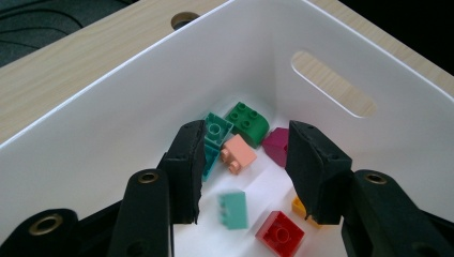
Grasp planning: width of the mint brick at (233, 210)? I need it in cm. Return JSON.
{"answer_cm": 2.9}
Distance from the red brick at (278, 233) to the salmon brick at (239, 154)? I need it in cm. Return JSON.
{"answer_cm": 8.4}
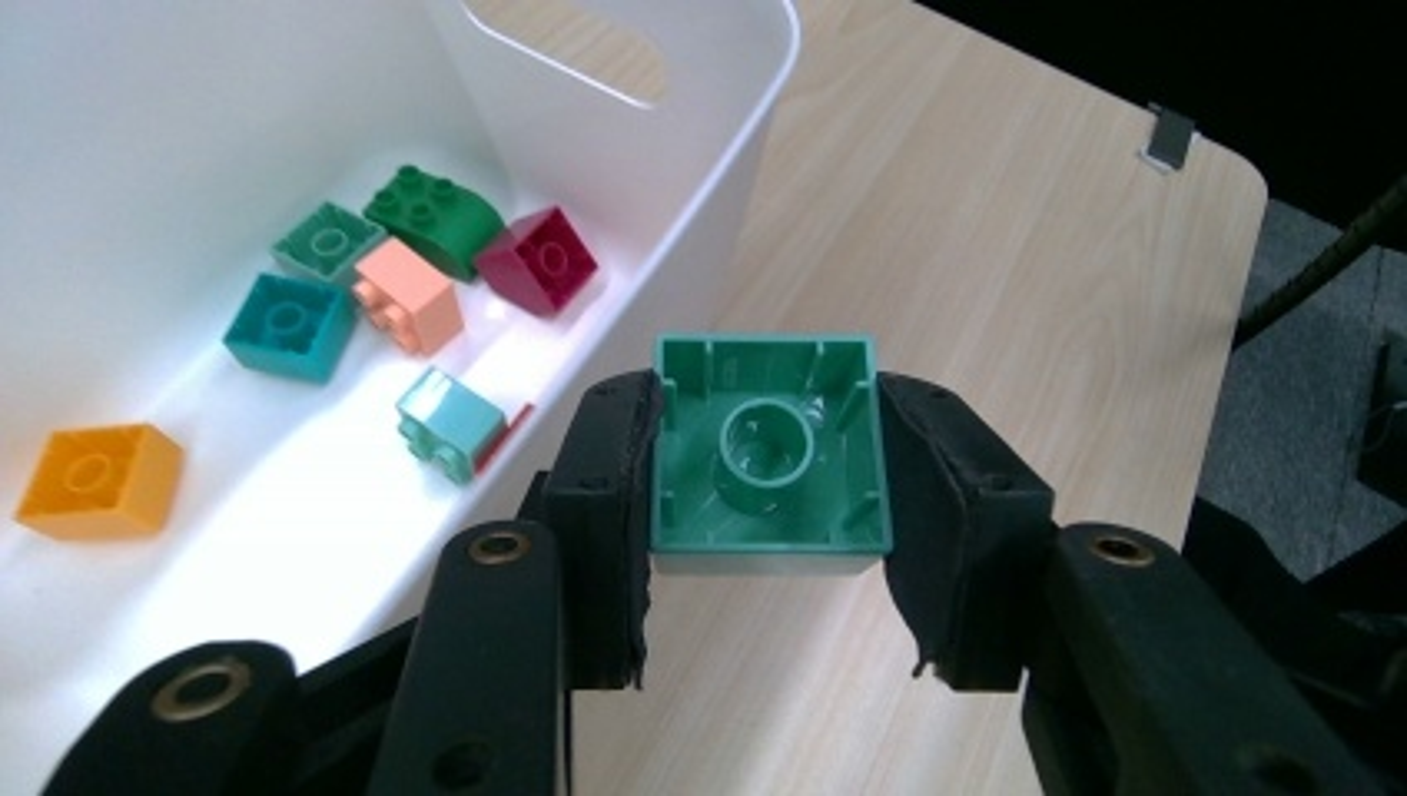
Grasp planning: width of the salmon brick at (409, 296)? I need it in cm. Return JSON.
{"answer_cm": 3.0}
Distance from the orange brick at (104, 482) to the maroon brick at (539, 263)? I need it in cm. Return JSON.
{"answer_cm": 15.8}
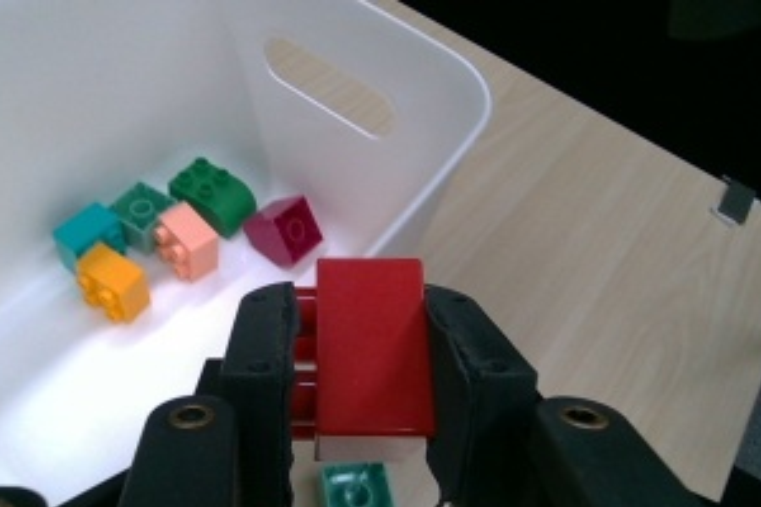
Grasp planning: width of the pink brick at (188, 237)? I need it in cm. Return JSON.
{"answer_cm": 4.1}
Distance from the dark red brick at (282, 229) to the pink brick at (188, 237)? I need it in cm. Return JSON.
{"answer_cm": 5.4}
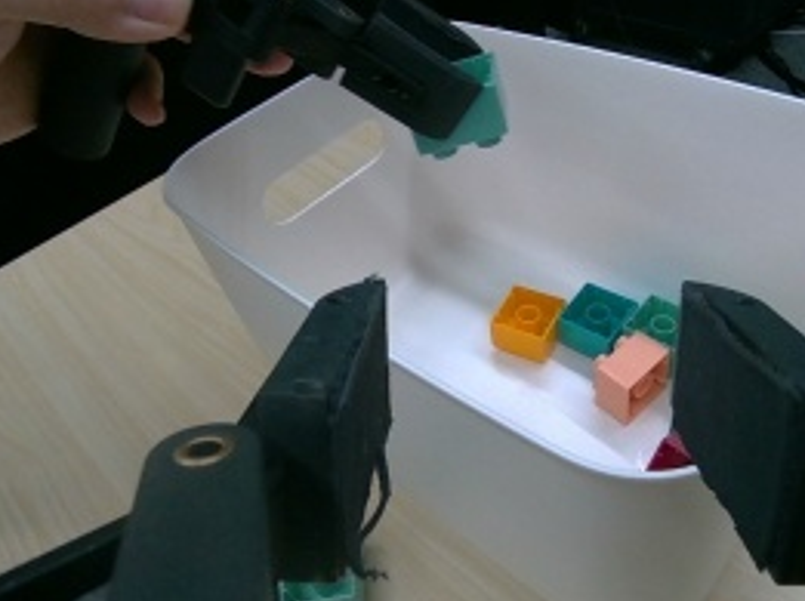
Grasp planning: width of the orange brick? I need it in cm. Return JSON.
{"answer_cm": 3.4}
